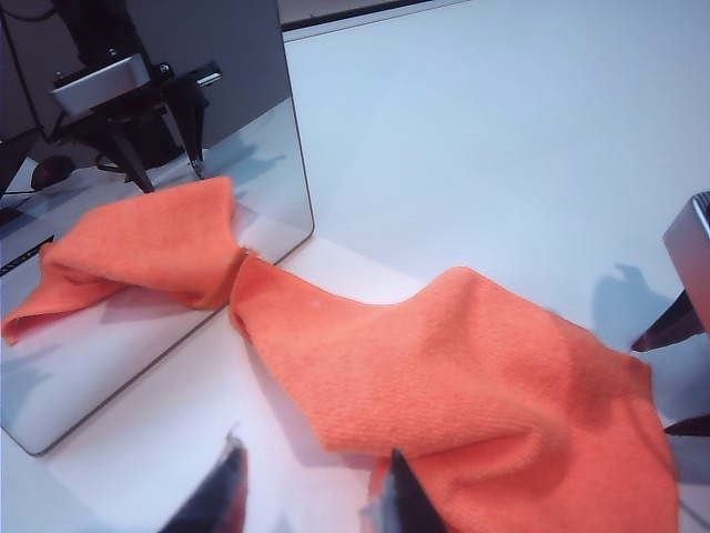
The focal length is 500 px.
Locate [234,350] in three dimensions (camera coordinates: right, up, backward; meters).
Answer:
(-0.071, -0.045, -0.278)

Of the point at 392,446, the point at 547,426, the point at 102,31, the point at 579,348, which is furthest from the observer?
the point at 579,348

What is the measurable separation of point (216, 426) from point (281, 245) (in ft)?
0.379

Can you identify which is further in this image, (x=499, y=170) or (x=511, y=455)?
(x=499, y=170)

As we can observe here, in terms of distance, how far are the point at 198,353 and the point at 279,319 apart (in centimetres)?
4.7

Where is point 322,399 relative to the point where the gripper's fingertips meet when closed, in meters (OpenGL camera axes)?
(-0.009, -0.019, -0.123)

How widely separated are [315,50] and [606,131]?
0.290 metres

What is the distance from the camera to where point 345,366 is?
0.754 feet

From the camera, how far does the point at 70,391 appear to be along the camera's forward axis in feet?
0.796

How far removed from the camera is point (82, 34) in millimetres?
177

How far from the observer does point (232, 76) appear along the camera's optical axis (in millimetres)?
230

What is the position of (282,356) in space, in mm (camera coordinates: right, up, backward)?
(-40, -43, -244)

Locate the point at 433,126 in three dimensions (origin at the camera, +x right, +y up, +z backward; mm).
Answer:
(60, 125, -443)

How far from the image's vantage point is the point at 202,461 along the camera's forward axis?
240 millimetres

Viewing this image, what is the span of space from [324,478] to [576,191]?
1.025 ft

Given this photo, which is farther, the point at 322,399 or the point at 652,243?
the point at 652,243

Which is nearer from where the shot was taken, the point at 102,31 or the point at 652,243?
the point at 102,31

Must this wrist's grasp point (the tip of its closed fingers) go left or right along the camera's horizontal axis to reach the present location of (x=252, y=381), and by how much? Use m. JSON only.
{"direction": "left", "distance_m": 0.050}

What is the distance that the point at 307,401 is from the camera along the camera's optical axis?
8.59 inches

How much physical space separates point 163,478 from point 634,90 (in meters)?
0.581

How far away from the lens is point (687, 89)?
0.580 meters

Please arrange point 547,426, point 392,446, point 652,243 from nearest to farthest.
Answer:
point 392,446 < point 547,426 < point 652,243

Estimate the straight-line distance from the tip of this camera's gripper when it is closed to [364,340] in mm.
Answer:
148

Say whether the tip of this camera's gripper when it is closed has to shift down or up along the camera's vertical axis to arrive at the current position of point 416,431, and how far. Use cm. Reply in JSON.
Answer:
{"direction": "down", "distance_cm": 3.2}

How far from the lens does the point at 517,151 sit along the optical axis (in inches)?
17.42

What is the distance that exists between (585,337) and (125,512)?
0.254 m

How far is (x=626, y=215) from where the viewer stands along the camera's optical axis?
16.35 inches
